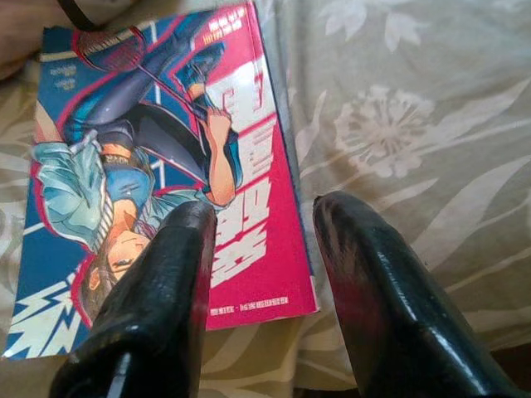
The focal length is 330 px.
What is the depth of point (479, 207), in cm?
16.8
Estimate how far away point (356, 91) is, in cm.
19.8
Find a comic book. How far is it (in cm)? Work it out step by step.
Location: (158, 118)
Endpoints: (29, 195), (285, 155)
Span in pixels = √((285 - 29)² + (195 - 155)²) = 259 px
Physical span ≈ 14.8 cm
Depth = focal length · physical span / span in pixels = 330 · 14.8 / 259 = 18.9 cm
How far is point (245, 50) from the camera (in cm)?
21.6
